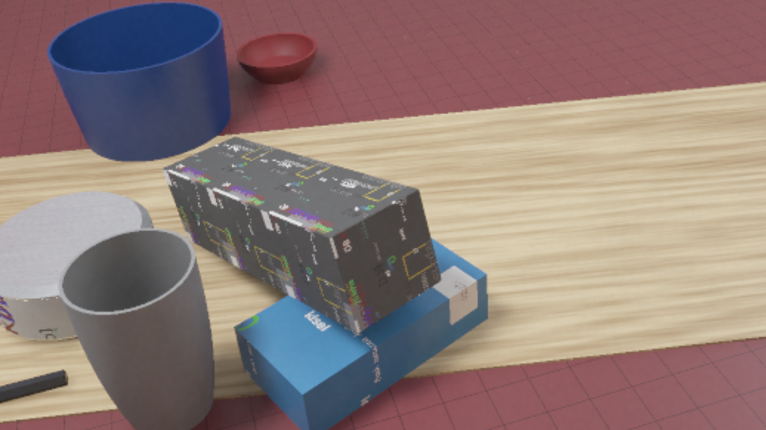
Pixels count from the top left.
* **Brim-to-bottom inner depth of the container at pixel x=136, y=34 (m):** 0.062 m
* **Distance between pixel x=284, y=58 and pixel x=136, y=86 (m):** 0.163 m
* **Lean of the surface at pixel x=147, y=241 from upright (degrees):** 0 deg
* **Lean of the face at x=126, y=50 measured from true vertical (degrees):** 5 deg
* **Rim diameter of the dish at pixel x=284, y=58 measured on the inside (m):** 0.056 m
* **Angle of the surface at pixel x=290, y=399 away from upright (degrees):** 0 deg
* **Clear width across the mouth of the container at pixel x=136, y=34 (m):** 0.107 m
